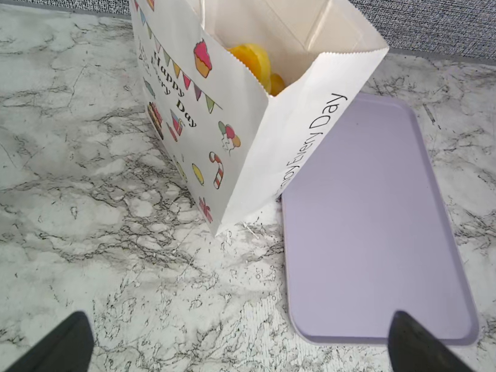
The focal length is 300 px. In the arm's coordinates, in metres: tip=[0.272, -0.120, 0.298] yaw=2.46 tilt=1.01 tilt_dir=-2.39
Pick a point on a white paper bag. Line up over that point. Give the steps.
White paper bag: at (240, 138)
Spot straight below the gripper: (181, 341)
Error right in the picture ≈ 0.022 m
Error up in the picture ≈ 0.119 m
Picture right, in the arm's axes = (cos(yaw), sin(yaw)) = (cos(2.46), sin(2.46)) = (-0.777, 0.630)
Picture up, in the arm's axes = (-sin(yaw), cos(yaw)) = (-0.630, -0.777)
Move = error right × picture right + error up × picture up = 0.022 × (-0.777, 0.630) + 0.119 × (-0.630, -0.777) = (-0.092, -0.079) m
Target = tip + move = (0.272, -0.120) + (-0.092, -0.079) = (0.180, -0.199) m
Length of the move = √((-0.092)² + (-0.079)²) = 0.121 m
Lined up already (within 0.02 m)? 0.121 ≥ 0.02, so no
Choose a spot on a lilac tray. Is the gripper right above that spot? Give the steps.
Lilac tray: at (370, 247)
Spot straight below the gripper: (181, 341)
Error right in the picture ≈ 0.259 m
Error up in the picture ≈ 0.107 m
Picture right, in the arm's axes = (cos(yaw), sin(yaw)) = (cos(2.46), sin(2.46)) = (-0.777, 0.630)
Picture up, in the arm's axes = (-sin(yaw), cos(yaw)) = (-0.630, -0.777)
Move = error right × picture right + error up × picture up = 0.259 × (-0.777, 0.630) + 0.107 × (-0.630, -0.777) = (-0.269, 0.080) m
Target = tip + move = (0.272, -0.120) + (-0.269, 0.080) = (0.003, -0.040) m
Length of the move = √((-0.269)² + 0.080²) = 0.281 m
Lined up (within 0.02 m)? 0.281 ≥ 0.02, so no
